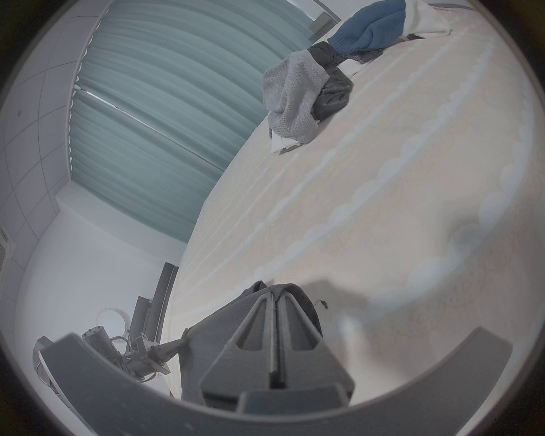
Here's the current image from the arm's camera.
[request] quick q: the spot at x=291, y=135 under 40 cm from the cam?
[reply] yes
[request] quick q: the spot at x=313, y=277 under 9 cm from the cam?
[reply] no
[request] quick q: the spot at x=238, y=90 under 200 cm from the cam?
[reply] yes
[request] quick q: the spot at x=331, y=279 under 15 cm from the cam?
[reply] yes
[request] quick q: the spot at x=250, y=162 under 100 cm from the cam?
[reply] yes
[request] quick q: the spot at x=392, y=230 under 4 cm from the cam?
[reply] no
